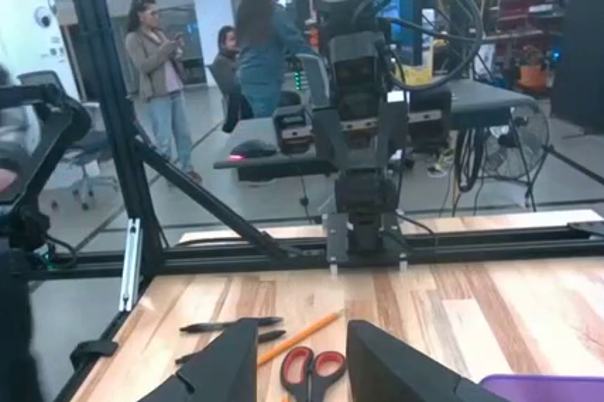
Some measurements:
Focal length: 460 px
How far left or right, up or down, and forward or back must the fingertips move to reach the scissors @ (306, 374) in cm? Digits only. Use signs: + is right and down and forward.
(4.5, 25.1, 34.4)

